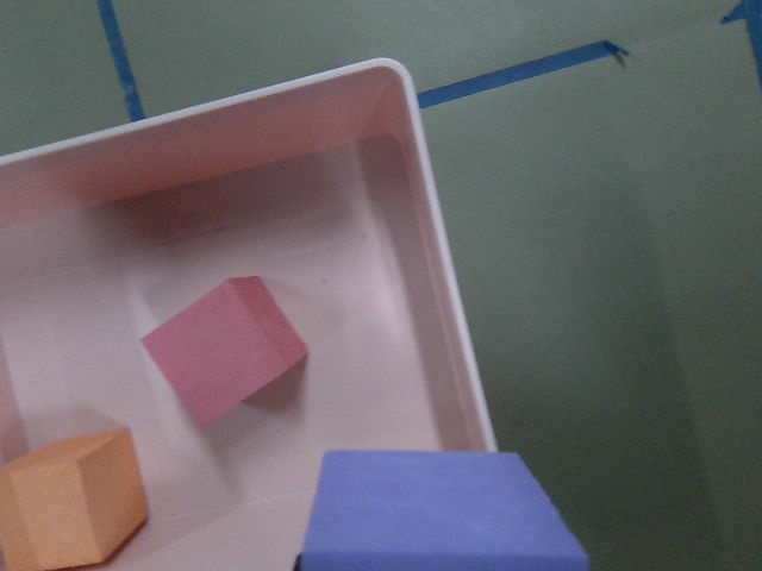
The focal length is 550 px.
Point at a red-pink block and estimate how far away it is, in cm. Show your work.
Location: (229, 344)
Edges: (171, 383), (279, 310)
Span in pixels = √((279 − 171)² + (383 − 310)²) = 130 px
True span ≈ 7.8 cm
Depth = focal length × true span / span in pixels = 550 × 7.8 / 130 = 33.0 cm
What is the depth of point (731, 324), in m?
0.348
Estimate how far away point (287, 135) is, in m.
0.322
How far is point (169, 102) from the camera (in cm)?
36.9
